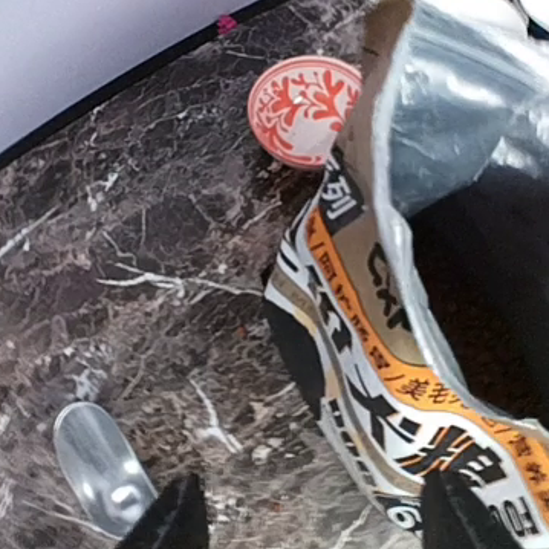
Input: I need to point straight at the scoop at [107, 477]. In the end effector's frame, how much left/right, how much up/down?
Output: 15cm to the left, 22cm down
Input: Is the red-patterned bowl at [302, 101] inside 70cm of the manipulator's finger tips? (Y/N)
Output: Y
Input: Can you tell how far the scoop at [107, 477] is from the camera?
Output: 33cm
